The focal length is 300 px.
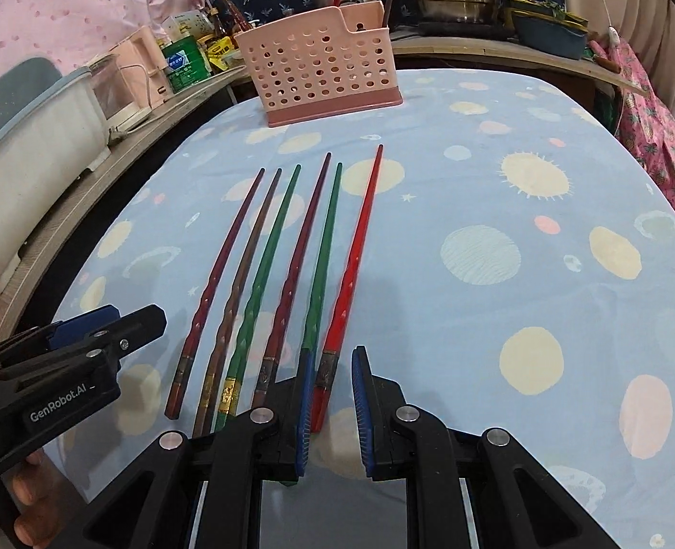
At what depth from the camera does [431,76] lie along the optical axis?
0.40 meters

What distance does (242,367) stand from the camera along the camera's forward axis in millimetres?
149

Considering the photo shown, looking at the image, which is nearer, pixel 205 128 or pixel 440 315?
pixel 440 315

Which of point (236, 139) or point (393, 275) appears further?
point (236, 139)

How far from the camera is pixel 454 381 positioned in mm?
121

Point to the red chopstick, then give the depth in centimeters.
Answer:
[354,270], 17.3 centimeters

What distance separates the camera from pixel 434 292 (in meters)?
0.15

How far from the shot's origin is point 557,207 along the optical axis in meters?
0.17

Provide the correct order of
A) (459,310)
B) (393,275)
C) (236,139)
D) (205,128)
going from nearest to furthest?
(459,310), (393,275), (236,139), (205,128)

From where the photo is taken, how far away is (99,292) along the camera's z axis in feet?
0.77

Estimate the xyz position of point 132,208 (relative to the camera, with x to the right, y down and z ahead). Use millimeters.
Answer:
(-281, -93, 332)

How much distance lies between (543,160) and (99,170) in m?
0.59

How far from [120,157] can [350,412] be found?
464mm

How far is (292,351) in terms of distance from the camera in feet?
0.49

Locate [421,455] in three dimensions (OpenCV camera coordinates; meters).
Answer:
(0.020, 0.043, 0.059)

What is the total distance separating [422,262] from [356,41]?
28.6cm

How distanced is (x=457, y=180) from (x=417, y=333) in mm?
131

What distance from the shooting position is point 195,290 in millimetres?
197
